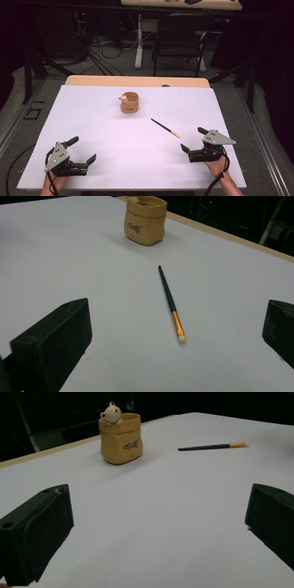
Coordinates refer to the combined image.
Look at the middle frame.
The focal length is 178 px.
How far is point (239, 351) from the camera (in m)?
0.193
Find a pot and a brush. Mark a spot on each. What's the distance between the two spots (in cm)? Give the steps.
Pot: at (145, 219), depth ≈ 32.5 cm
Brush: at (170, 303), depth ≈ 23.3 cm
Offset across the image ≈ 15.3 cm
Depth offset = 32.5 - 23.3 = 9.2 cm
Total distance = sqrt(offset across the image^2 + depth offset^2) = sqrt(15.3^2 + 9.2^2) = 17.9 cm
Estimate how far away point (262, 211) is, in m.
1.552
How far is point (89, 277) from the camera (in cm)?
26.9
